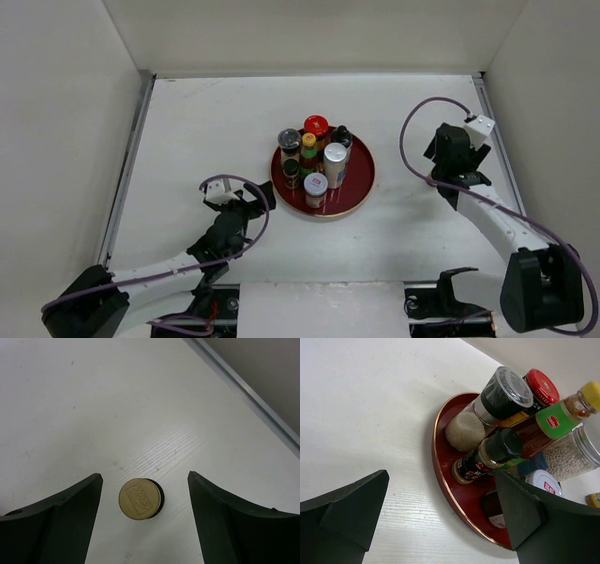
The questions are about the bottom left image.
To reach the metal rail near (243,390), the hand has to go right.
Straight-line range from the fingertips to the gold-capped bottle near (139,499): 28 mm.
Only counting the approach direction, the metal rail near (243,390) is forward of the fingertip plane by 197 mm.
